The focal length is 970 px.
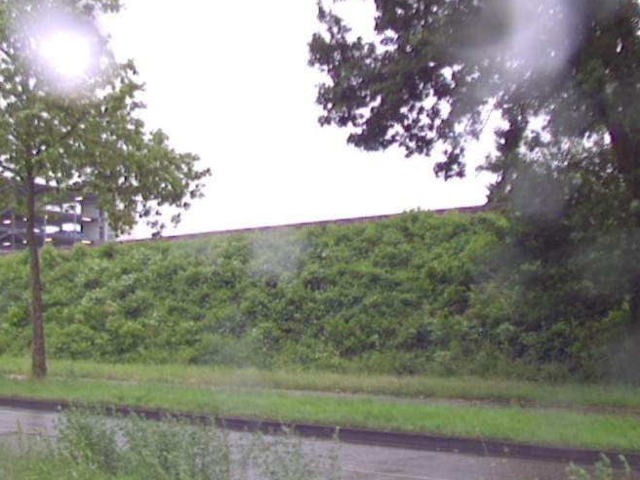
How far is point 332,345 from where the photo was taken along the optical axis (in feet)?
102

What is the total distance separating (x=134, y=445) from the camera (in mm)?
7469

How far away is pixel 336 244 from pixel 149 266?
356 inches

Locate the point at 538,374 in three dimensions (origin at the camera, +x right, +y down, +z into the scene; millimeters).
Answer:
(5586, 3397, 25548)

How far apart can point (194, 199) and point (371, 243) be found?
14.1 m

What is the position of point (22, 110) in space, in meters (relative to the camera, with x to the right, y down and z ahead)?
(-6.34, -2.66, 20.46)

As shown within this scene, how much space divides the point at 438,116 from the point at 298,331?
10.8 meters

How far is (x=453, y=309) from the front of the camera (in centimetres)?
3091

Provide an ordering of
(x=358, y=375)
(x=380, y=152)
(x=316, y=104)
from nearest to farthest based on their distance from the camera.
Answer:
(x=316, y=104)
(x=380, y=152)
(x=358, y=375)

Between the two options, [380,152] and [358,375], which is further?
[358,375]

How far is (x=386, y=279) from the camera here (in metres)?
33.7

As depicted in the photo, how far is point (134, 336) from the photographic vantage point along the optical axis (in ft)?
119

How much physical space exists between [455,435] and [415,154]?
13.5m

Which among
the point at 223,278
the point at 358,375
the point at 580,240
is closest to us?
the point at 580,240

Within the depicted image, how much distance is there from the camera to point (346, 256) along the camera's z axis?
120 feet

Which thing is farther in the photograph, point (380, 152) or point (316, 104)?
point (380, 152)

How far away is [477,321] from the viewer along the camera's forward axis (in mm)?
29646

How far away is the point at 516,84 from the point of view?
1965 cm

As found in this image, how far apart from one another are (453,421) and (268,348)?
736 inches

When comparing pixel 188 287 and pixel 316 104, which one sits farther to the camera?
pixel 188 287

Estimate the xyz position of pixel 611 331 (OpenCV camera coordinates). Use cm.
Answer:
(757, 234, 2612)

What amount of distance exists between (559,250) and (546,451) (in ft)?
40.1

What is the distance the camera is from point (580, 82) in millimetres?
18858
